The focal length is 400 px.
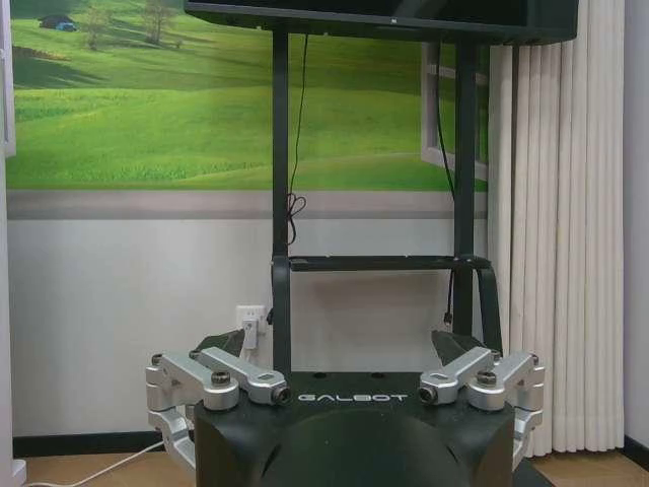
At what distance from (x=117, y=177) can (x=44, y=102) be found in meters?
0.28

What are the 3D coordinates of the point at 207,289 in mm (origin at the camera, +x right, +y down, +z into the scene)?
(-328, 127, 1161)

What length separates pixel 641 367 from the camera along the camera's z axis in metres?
1.09

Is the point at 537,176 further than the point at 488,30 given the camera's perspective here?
Yes

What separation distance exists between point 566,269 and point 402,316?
47.6 cm

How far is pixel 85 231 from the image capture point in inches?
44.16

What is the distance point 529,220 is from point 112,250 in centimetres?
117.8

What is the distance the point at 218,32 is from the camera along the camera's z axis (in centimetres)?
111.9

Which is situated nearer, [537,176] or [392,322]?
[537,176]

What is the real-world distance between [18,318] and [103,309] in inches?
9.27

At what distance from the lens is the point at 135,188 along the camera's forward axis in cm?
112.7

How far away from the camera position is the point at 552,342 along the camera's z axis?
1112 millimetres

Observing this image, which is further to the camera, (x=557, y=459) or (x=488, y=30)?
(x=557, y=459)

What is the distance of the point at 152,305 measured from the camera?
1.15 m

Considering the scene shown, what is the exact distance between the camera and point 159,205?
1.14m

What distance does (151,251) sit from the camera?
1141mm

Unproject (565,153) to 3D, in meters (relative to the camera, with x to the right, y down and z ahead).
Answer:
(0.679, -0.256, 1.083)

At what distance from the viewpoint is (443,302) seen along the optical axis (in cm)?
122.8

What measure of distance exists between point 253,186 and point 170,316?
44.9 centimetres

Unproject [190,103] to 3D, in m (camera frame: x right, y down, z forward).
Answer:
(-0.369, -0.407, 1.128)

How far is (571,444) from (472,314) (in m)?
0.48
